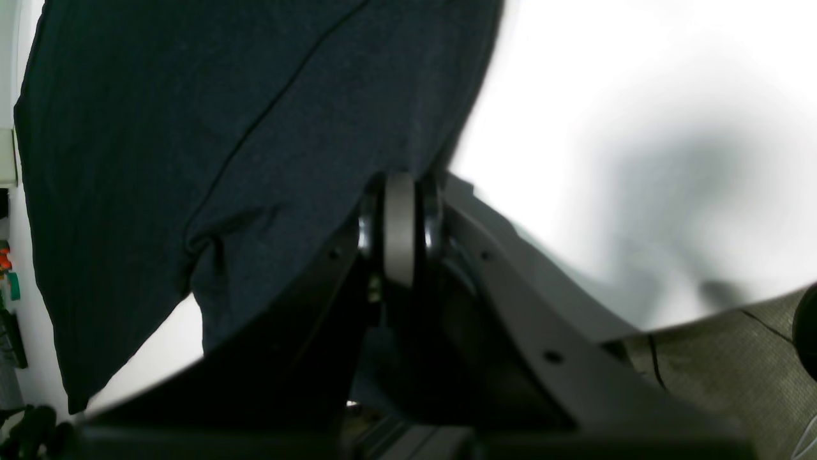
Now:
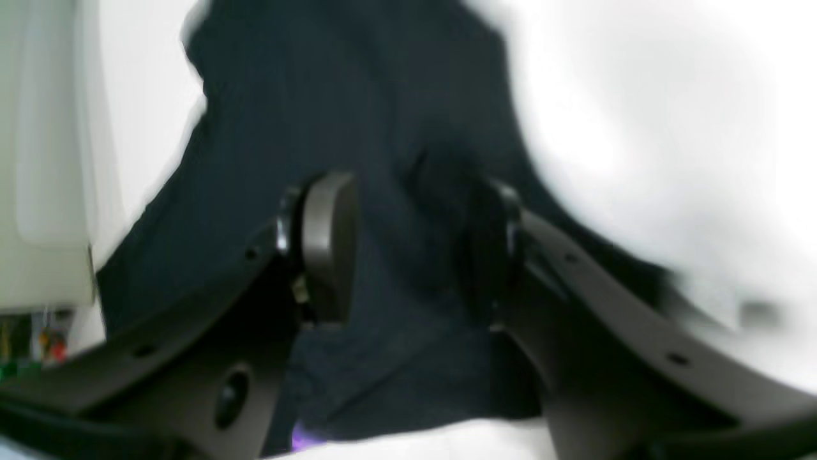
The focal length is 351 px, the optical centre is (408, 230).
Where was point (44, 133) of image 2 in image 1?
out of view
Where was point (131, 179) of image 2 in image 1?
out of view
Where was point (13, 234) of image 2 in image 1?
out of view
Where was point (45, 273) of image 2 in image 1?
out of view
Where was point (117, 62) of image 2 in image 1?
out of view
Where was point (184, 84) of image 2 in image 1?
out of view
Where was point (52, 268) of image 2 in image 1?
out of view
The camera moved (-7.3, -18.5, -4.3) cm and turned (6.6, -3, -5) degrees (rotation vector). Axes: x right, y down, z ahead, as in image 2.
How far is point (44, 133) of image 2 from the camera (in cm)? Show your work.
Same point in image 1: out of view, so can't triangulate
Depth by eye ≈ 57.0 cm
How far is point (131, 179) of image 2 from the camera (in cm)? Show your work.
Same point in image 1: out of view, so can't triangulate
Depth by eye ≈ 51.1 cm
